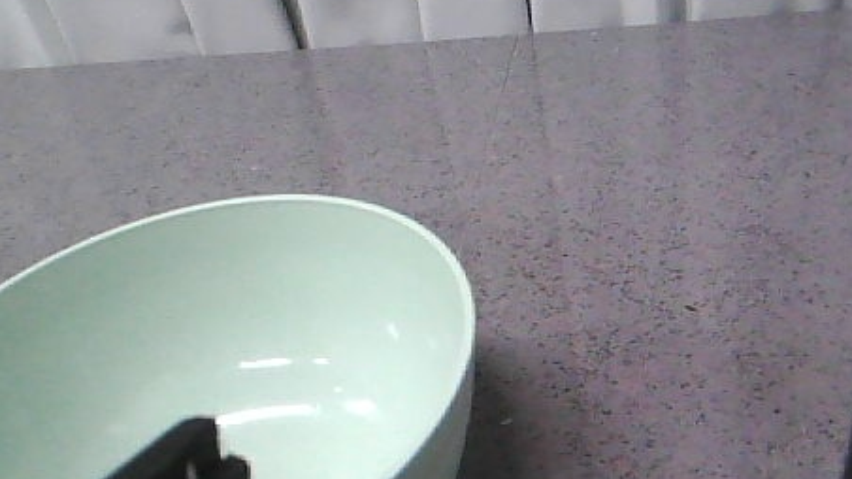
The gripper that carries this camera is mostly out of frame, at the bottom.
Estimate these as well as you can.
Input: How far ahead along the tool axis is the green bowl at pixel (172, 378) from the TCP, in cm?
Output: 24.3 cm more.
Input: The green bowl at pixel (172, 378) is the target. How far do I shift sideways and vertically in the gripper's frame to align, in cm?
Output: Shift 15.1 cm to the left and 12.7 cm down.
